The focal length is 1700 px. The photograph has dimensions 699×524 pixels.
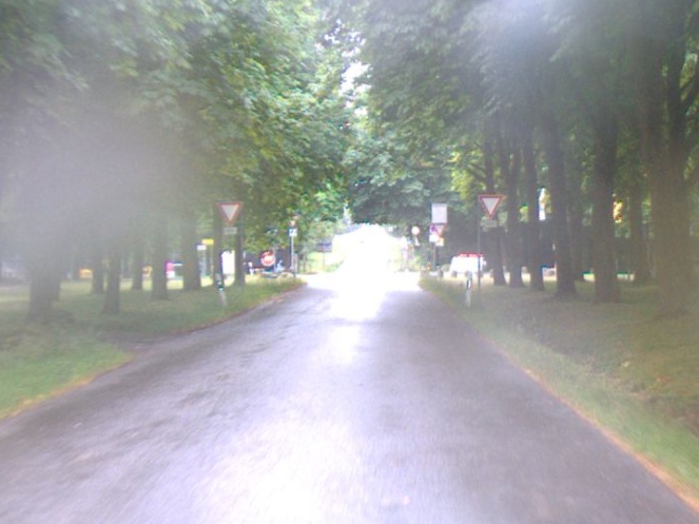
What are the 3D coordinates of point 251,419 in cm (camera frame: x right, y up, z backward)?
(-89, -135, -1543)

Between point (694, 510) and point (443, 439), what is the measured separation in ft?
12.6

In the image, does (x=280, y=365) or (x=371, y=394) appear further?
(x=280, y=365)

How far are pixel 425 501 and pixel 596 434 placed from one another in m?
4.01

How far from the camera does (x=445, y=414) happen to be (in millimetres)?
15397

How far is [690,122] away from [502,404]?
44.4 m

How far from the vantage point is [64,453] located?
12.9 metres

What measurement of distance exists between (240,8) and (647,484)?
922 inches

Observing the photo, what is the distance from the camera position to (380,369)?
2179 centimetres

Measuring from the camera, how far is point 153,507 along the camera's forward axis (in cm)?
1012

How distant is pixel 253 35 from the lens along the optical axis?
3897 cm

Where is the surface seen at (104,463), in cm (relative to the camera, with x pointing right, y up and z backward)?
(-177, -138, -1237)

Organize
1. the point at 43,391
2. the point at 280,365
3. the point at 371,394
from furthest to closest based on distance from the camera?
the point at 280,365, the point at 43,391, the point at 371,394

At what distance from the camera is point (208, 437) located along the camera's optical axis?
1397 centimetres

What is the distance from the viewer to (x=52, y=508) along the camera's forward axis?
1003cm

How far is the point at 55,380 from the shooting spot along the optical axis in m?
20.7

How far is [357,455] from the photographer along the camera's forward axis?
12.5 m

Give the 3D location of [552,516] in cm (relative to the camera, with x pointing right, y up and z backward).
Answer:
(116, -138, -967)

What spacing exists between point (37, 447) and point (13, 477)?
74.9 inches

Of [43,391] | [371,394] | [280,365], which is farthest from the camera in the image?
[280,365]

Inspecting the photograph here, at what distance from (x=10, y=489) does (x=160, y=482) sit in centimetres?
98

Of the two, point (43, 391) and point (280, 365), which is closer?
point (43, 391)
